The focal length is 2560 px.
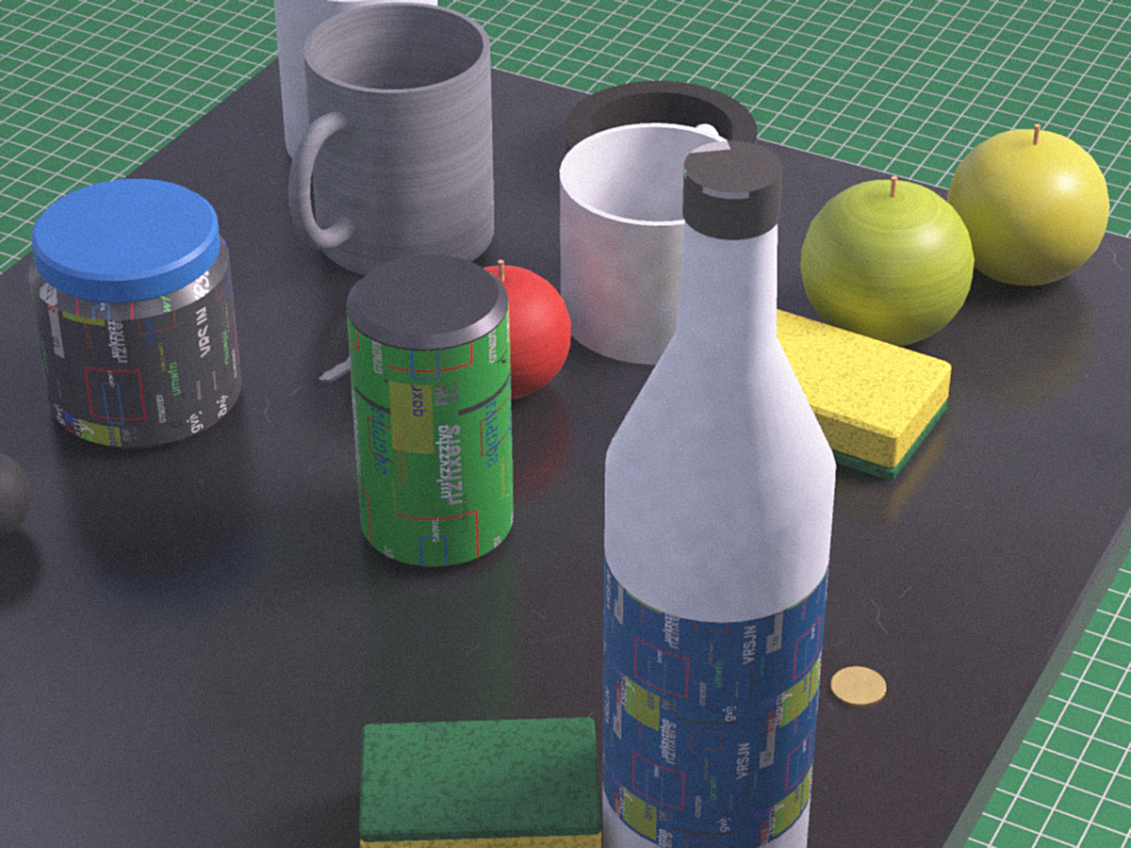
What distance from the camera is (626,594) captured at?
2.789 ft

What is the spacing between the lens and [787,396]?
0.814 metres

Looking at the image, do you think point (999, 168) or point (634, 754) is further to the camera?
point (999, 168)

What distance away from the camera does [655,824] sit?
901mm

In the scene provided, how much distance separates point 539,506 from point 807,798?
0.806 ft

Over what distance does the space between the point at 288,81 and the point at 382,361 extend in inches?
13.52

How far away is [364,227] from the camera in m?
1.250

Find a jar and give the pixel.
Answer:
(135, 314)

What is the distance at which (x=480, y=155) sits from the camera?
1.249 metres

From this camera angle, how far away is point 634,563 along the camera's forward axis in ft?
2.750

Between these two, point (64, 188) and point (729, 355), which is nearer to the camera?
point (729, 355)

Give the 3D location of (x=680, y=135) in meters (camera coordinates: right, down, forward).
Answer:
(0.056, -0.139, 1.229)

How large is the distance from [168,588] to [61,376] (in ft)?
0.399

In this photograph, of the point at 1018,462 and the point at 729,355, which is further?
the point at 1018,462

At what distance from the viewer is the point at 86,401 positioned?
1137 mm

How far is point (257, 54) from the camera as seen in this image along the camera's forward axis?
3125mm

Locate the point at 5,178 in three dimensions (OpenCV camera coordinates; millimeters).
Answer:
(-635, -278, 2898)

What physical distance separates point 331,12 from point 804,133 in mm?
1743

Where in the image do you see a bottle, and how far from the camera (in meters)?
(716, 547), 0.817 meters
